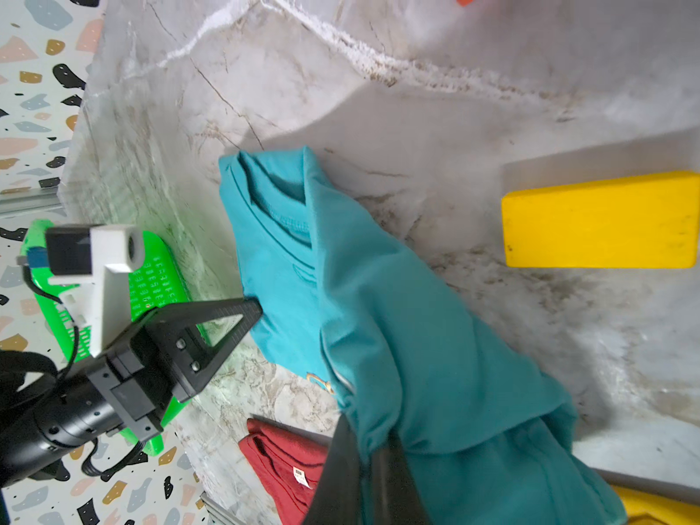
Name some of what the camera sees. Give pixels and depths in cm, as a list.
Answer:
- table [452,114]: 13.6 cm
- basket [152,281]: 35.3 cm

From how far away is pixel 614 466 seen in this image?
0.141m

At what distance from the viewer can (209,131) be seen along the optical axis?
25.3 cm

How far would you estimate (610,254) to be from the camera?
0.342 ft

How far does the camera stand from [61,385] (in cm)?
21.6

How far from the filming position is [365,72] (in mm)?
155

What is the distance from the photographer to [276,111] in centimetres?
20.2

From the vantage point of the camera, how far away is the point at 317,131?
18.6cm

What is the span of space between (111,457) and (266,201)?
775 millimetres

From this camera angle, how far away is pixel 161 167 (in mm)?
326

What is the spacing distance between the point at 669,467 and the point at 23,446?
0.373m

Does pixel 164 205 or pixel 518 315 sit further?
pixel 164 205

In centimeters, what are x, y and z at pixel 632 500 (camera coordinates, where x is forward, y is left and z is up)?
(13.3, -13.5, -10.6)

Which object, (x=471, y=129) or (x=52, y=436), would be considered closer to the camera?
(x=471, y=129)

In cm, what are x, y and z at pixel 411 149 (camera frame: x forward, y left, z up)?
(15.3, -3.3, 5.6)

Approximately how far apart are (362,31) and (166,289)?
33.8cm

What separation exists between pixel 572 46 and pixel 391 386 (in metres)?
0.130

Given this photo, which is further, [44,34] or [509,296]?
[44,34]
